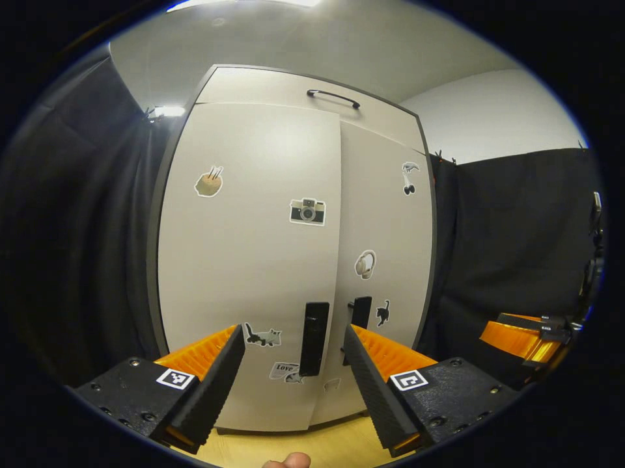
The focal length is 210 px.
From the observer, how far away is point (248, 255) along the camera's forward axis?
0.229 meters

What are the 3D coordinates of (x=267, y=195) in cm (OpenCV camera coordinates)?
(-5.3, -5.2, 24.0)

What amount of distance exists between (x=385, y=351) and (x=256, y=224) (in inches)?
7.72

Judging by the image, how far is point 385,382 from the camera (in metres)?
0.072

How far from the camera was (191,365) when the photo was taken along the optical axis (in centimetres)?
7.3

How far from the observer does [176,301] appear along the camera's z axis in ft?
0.645

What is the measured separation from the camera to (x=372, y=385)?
0.072 meters

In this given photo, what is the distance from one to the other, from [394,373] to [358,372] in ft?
0.082

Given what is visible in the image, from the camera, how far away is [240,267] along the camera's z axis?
0.225 meters

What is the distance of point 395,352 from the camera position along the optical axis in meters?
0.094

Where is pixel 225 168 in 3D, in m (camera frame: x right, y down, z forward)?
(-0.104, -0.091, 0.226)

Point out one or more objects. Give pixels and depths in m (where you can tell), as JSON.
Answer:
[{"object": "thin handle", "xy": [335, 95]}, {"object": "white shoe cabinet", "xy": [245, 259], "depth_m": 0.227}]

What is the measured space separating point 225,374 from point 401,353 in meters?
0.098

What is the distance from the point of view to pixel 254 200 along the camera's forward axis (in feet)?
0.770
